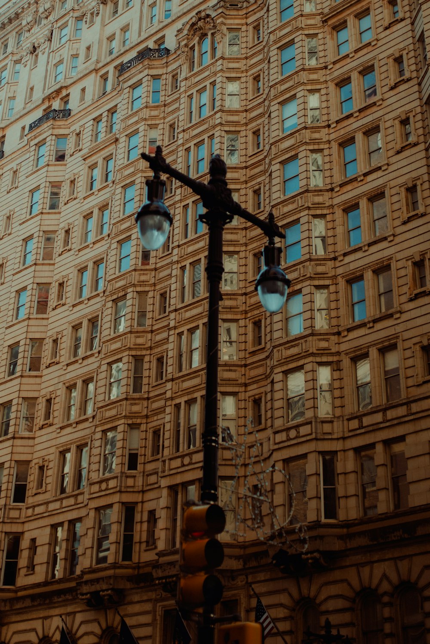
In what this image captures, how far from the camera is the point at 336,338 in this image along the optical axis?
32656 mm

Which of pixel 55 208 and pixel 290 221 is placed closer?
pixel 290 221

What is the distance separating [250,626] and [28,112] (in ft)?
180

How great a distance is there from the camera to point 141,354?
135 ft

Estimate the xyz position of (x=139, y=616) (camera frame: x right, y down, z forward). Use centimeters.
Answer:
(-313, 1223, 3562)

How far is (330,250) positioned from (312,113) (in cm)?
730

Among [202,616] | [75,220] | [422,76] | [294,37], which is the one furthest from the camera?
[75,220]

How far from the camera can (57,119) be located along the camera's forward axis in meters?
54.9

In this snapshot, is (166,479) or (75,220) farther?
(75,220)

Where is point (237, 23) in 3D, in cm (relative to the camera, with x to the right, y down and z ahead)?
(117, -1556, 4472)

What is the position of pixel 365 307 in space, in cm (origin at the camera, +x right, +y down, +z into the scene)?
(567, -54, 3244)

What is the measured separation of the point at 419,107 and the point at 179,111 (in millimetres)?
15812

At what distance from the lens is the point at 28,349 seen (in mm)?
48688

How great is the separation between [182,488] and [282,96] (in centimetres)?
1814

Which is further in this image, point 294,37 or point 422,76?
point 294,37

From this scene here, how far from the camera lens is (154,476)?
38.1 metres

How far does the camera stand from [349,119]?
3619cm

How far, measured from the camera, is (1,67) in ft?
217

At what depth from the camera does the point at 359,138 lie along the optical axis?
35219 mm

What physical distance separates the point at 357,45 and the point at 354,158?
5.49 metres

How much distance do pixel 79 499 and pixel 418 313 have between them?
20.0m

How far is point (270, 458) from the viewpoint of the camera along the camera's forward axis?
108 feet

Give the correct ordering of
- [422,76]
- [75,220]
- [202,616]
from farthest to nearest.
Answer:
[75,220], [422,76], [202,616]
